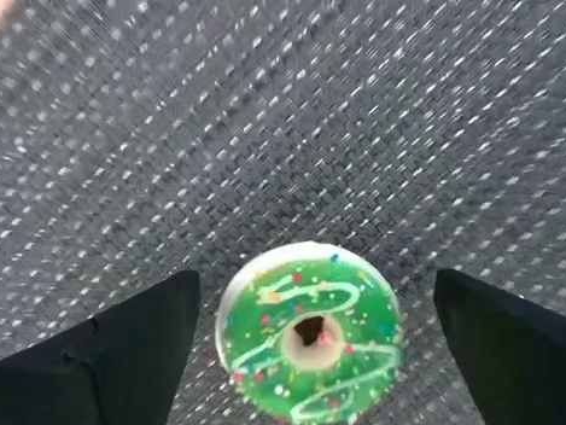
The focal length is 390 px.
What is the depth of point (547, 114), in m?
0.106
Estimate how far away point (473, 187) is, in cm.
10.9
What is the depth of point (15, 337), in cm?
11.7
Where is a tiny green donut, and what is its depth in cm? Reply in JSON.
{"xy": [308, 319], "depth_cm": 9.7}
